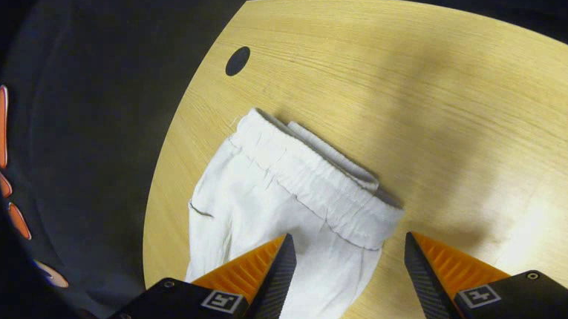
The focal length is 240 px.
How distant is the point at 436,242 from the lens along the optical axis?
0.110m

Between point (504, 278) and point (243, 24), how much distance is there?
0.477m

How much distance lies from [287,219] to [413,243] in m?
0.100

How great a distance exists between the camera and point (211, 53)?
1.300 feet

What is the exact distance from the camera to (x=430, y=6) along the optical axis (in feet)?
0.535

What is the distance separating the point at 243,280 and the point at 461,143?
171 millimetres

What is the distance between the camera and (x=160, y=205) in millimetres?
411

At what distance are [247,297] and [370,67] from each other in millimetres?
219

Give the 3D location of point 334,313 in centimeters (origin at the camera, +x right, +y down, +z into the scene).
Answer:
(3.1, 15.0, 16.0)

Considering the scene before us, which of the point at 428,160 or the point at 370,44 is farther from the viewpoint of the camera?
the point at 370,44

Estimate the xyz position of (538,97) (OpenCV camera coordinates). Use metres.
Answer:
(0.188, -0.049, 0.094)

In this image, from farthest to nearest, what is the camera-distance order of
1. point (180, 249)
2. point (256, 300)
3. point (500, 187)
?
point (180, 249), point (500, 187), point (256, 300)

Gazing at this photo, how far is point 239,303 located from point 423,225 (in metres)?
0.136

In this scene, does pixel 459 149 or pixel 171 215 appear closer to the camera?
pixel 459 149

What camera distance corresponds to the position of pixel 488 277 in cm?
6.4

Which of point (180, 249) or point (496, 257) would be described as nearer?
point (496, 257)

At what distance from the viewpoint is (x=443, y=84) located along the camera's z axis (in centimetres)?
14.9

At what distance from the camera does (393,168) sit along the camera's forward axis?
16.6 centimetres

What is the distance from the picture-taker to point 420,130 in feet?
0.516

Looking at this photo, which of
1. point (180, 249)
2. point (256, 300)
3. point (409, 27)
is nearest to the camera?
point (256, 300)

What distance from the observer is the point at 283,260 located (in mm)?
127

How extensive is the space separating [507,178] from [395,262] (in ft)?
0.357

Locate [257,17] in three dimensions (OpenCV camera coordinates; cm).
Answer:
(-6.2, -27.0, 34.1)
